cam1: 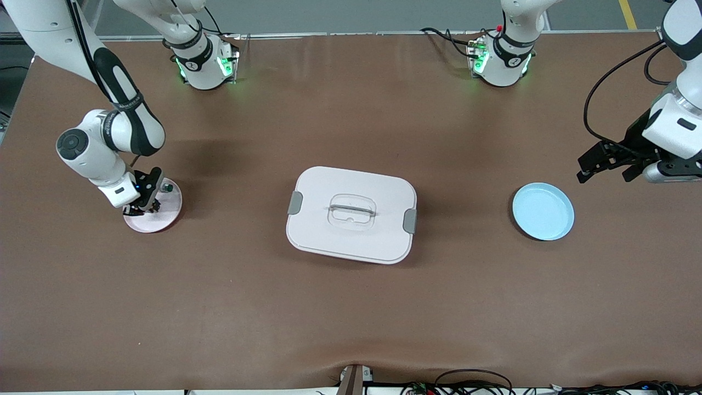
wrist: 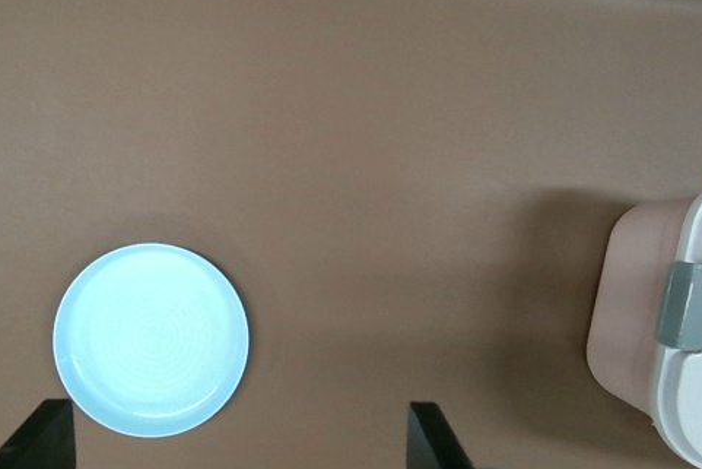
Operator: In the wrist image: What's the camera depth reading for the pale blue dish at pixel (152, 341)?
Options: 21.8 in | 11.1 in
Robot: 21.8 in
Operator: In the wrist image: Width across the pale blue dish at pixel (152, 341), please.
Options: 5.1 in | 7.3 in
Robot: 7.3 in
